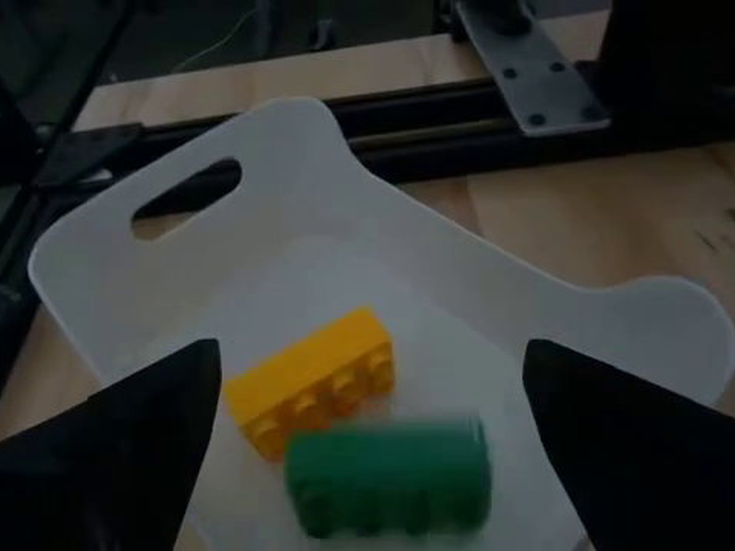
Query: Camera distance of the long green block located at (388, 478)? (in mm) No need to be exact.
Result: 141mm
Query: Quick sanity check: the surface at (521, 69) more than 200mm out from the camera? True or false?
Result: true
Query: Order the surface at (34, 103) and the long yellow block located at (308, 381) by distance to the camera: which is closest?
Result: the long yellow block located at (308, 381)
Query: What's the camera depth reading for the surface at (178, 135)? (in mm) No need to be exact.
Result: 322mm
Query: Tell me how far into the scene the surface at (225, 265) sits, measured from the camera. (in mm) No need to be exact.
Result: 239mm
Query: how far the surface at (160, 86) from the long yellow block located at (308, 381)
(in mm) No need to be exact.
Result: 331mm
